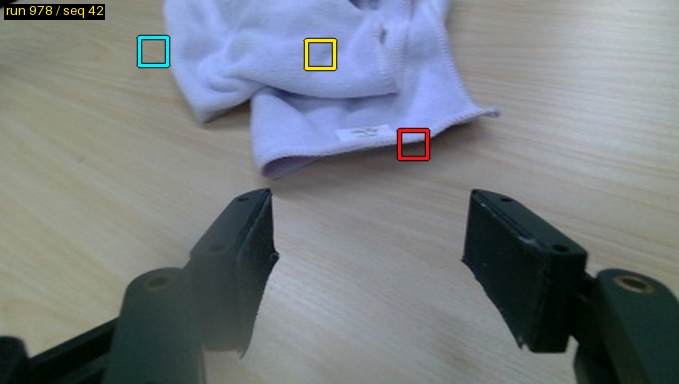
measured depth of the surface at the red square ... 0.21 m
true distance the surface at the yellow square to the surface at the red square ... 0.10 m
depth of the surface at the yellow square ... 0.24 m
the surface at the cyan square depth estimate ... 0.33 m
